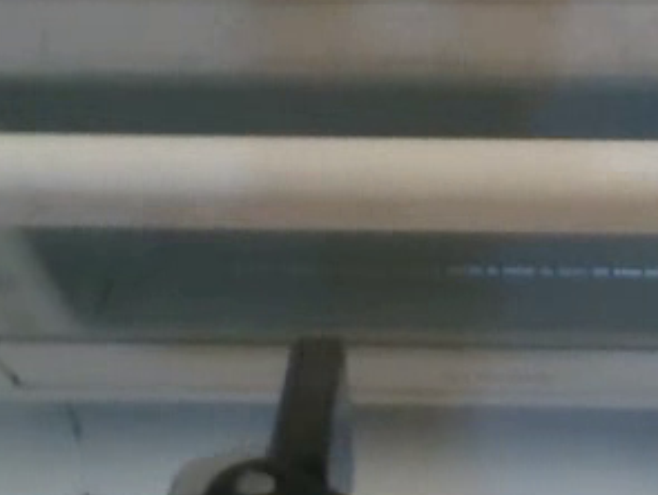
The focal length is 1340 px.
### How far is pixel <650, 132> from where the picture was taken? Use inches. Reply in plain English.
About 14.3 inches from the camera.

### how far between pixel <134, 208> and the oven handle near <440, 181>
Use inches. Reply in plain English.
Roughly 2.8 inches in a straight line.

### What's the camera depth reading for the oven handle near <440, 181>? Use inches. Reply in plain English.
Depth: 12.1 inches.

